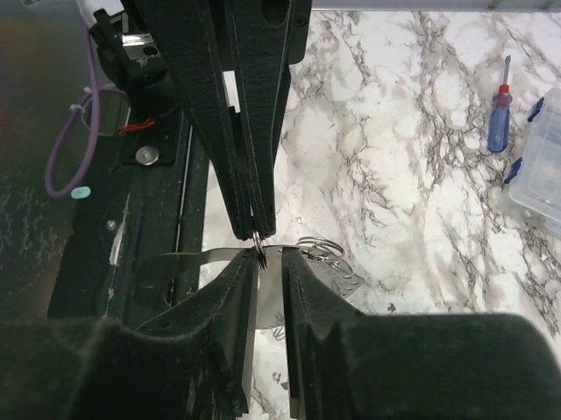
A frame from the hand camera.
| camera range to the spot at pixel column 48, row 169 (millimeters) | 424 |
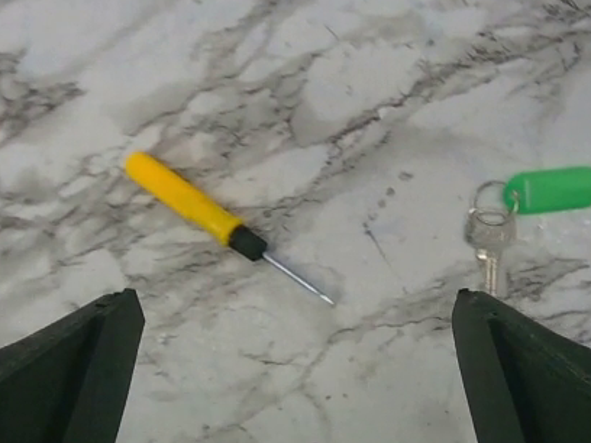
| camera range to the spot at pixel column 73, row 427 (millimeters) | 111 |
